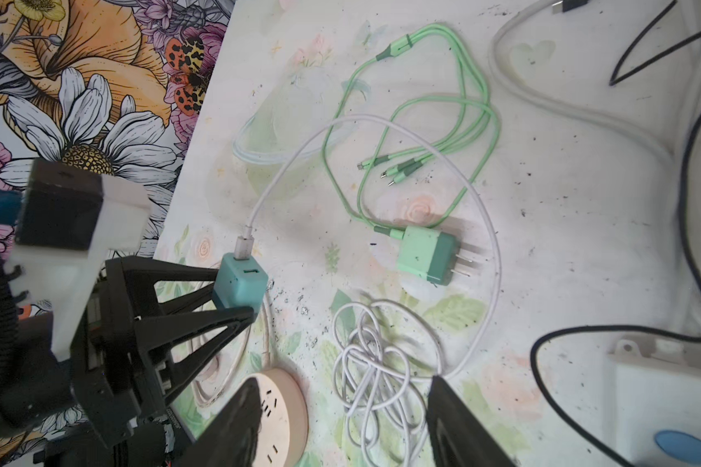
In the image, the sideways direction away from the teal plug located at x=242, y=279 for the gripper is right.
For the teal plug to get to the green adapter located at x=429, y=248, it must be dragged across the image to the right.
